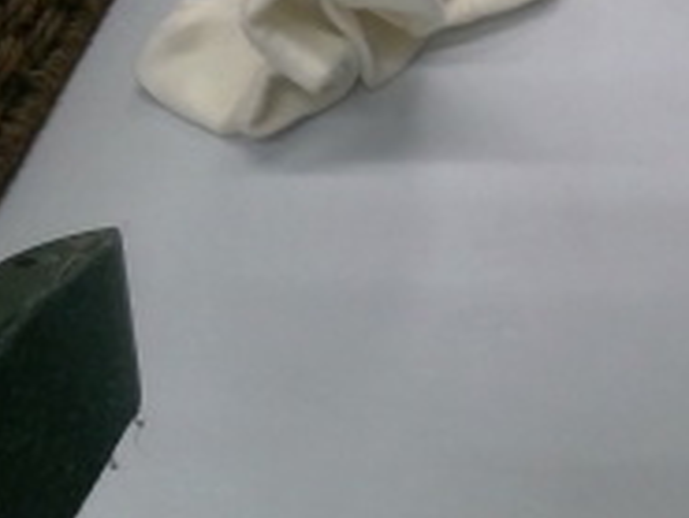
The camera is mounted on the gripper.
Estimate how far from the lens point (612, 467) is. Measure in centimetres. 13.2 cm
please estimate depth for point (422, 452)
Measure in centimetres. 14.5 cm
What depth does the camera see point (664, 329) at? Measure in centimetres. 14.4 cm
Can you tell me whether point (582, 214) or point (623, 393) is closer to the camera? Point (623, 393)
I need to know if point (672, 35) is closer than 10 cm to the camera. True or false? False
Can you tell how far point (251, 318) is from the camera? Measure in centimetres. 17.5 cm
